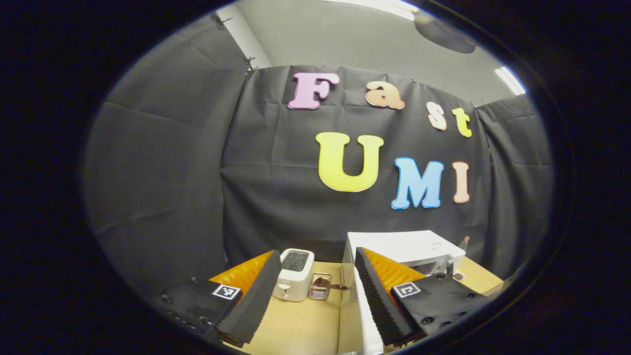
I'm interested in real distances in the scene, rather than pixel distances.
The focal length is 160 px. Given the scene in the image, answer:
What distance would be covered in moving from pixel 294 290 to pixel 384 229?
57.4cm

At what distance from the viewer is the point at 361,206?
74.2cm

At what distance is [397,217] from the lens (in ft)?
2.436

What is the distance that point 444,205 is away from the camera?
72.8 cm

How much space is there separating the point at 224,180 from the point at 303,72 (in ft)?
2.893

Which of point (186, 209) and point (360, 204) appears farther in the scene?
point (360, 204)

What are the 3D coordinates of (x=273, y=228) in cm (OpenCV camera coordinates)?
(-21.2, 26.9, 75.0)

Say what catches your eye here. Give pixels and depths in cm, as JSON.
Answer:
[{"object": "small rack", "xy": [320, 287], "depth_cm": 44.9}, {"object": "toaster", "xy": [294, 274], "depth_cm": 42.2}]

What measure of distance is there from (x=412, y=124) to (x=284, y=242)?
1039 millimetres

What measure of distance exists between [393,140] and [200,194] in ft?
3.295

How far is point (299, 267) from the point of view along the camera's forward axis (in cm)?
46.7

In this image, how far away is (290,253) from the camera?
1.849ft

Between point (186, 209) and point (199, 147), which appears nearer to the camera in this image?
point (186, 209)

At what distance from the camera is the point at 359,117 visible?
764 millimetres

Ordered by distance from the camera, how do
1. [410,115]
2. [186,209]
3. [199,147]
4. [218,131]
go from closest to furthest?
[186,209] → [199,147] → [218,131] → [410,115]

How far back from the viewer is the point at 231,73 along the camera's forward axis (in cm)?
61.6

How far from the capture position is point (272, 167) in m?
0.746

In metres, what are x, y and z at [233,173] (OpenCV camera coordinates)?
(-0.418, -0.047, 0.736)
